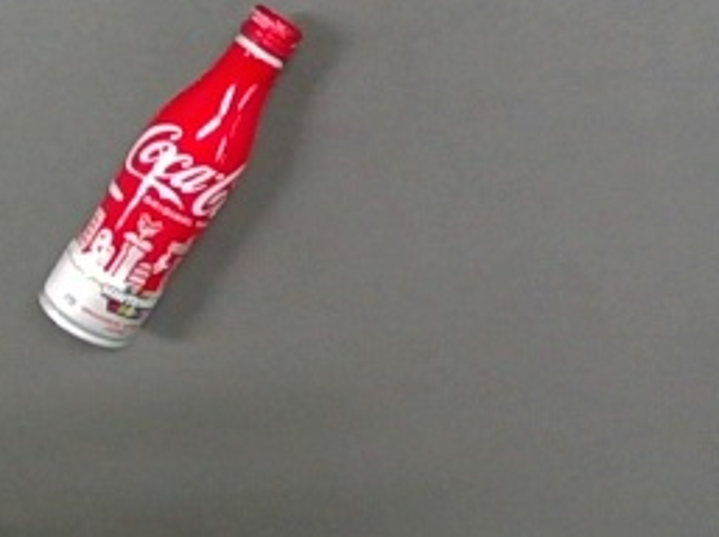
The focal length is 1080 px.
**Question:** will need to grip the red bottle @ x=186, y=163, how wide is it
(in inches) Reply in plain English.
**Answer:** The estimated width of the red bottle @ x=186, y=163 is 2.1 in.

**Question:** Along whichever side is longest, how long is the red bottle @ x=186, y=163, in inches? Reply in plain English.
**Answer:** The longest visible dimension of the red bottle @ x=186, y=163 is 7.7 in.

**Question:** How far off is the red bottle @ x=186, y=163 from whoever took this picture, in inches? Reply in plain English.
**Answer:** The distance from the camera to the red bottle @ x=186, y=163 is 21.0 in.

